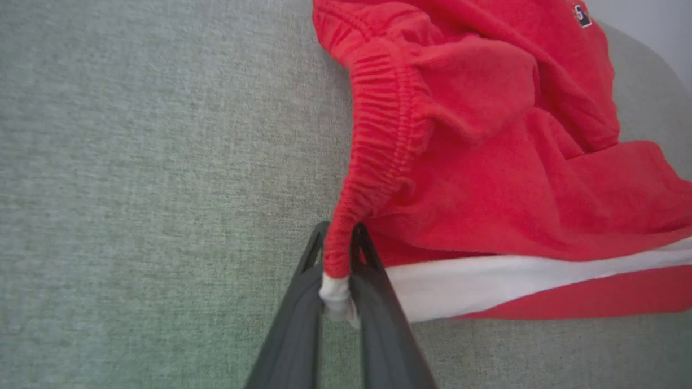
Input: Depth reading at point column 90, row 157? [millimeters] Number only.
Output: 108
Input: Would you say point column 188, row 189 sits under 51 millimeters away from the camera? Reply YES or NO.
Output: NO
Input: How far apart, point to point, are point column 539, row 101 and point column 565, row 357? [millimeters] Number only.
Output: 161
